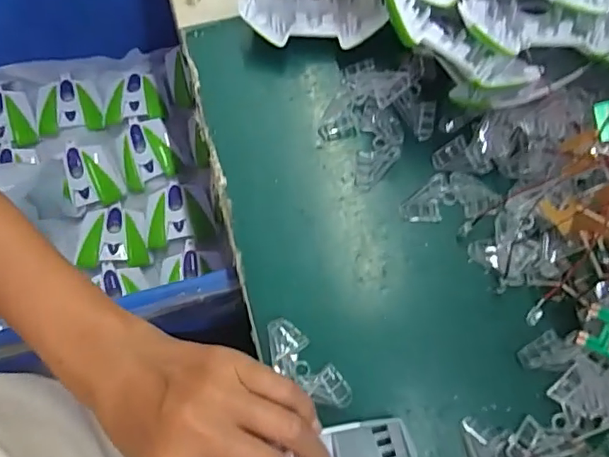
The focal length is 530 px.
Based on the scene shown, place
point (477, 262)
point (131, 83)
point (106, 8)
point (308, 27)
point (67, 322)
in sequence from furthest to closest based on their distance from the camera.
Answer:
point (131, 83) > point (106, 8) > point (308, 27) > point (477, 262) > point (67, 322)

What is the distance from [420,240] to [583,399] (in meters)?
0.133

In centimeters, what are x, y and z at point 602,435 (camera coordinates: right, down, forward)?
(16.2, 11.2, 28.3)

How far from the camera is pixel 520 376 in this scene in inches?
12.40

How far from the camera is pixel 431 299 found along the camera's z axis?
0.336 metres

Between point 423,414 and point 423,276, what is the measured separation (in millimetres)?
85

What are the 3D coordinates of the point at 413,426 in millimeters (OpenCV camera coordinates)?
(65, 118, 314)

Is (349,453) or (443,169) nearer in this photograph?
(349,453)

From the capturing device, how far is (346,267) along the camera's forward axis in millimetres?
341

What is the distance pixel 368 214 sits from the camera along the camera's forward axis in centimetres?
35.2

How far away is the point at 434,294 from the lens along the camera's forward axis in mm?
336

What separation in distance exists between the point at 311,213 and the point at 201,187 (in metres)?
0.437

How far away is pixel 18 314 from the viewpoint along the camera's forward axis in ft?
0.982

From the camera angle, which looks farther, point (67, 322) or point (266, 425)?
point (67, 322)

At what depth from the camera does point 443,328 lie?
331 millimetres

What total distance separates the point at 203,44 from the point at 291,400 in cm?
26.9

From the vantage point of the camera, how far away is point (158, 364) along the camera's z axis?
275mm

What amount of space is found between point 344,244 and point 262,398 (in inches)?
4.78

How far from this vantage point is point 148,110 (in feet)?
2.601

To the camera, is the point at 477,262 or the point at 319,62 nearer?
the point at 477,262

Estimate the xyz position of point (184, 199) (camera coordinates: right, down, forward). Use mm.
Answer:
(-166, -40, 740)

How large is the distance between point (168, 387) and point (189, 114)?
0.578m

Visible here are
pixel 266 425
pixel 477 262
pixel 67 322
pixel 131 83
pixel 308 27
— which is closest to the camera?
pixel 266 425
